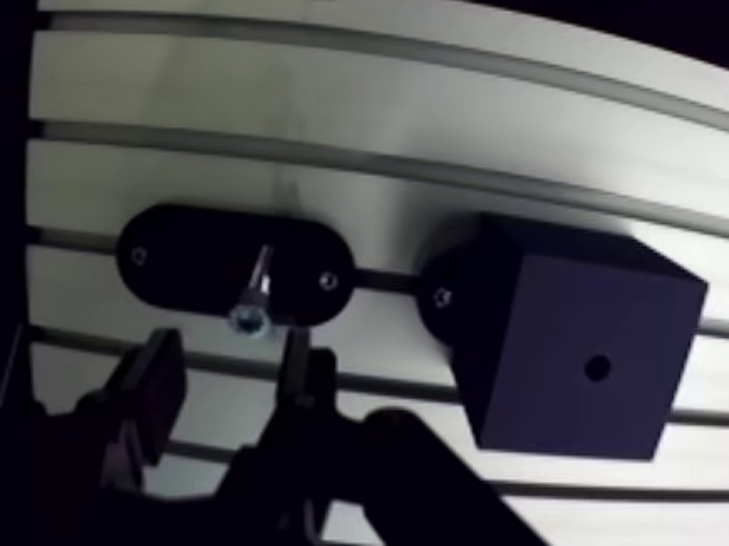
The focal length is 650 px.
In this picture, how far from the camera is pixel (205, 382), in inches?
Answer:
It's roughly 11.5 in from the lens.
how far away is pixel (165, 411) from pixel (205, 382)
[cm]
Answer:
Just about 13.6 cm.
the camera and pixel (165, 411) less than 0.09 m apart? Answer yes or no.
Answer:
no
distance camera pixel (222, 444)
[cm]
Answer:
About 30.1 cm.
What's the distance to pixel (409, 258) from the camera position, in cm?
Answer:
Approximately 27.9 cm.
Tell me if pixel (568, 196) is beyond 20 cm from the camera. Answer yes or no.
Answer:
yes
